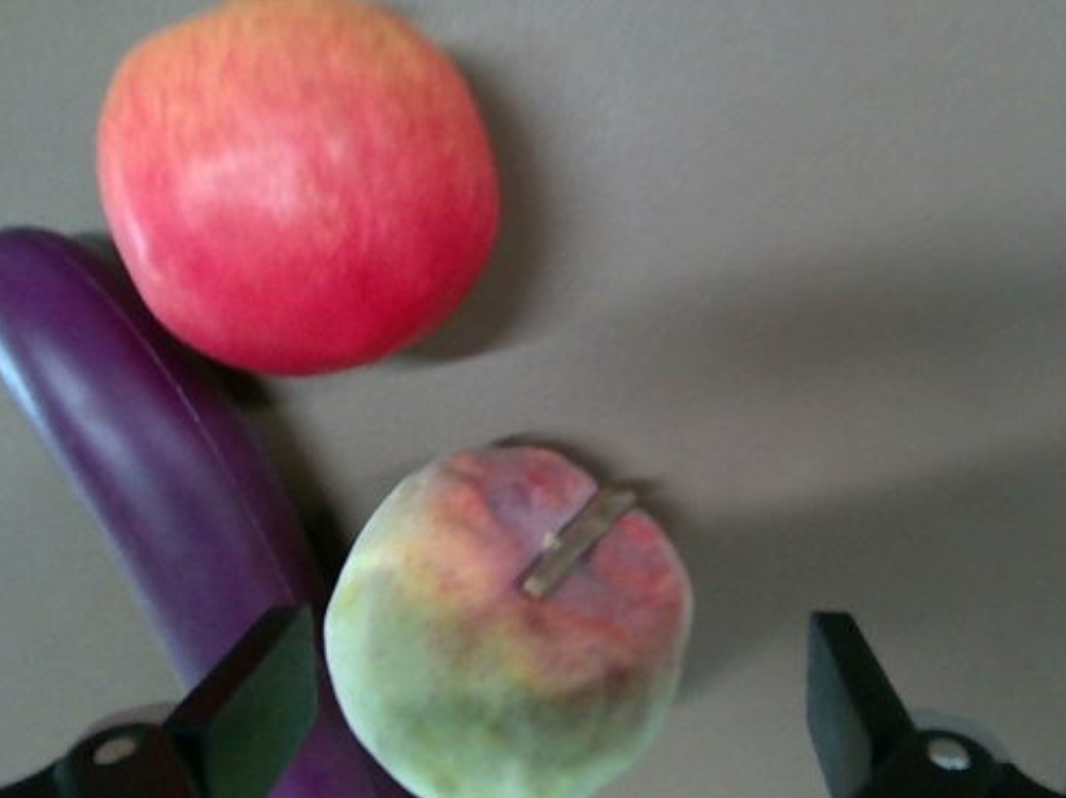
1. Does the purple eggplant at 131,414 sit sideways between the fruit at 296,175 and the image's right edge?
no
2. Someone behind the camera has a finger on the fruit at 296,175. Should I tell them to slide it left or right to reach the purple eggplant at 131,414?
left
